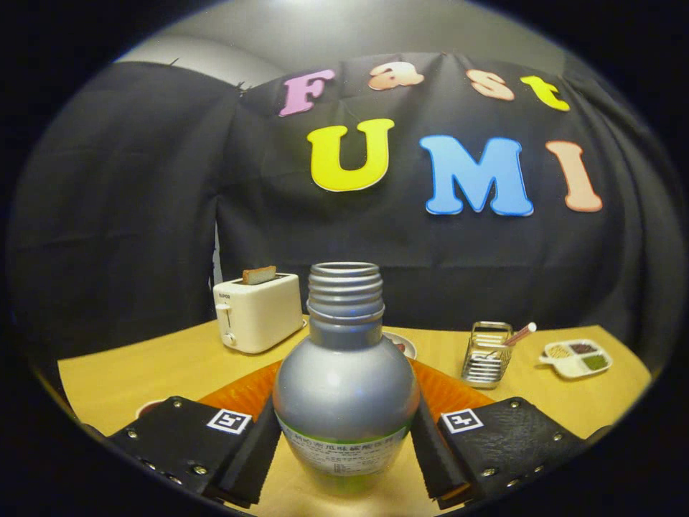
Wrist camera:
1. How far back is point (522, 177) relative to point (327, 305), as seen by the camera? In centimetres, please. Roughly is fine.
41cm
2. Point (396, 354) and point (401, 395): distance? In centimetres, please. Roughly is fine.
2cm
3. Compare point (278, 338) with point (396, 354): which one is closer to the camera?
Point (396, 354)
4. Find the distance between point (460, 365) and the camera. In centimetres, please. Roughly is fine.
33cm
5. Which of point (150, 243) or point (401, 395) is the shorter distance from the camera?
Point (401, 395)
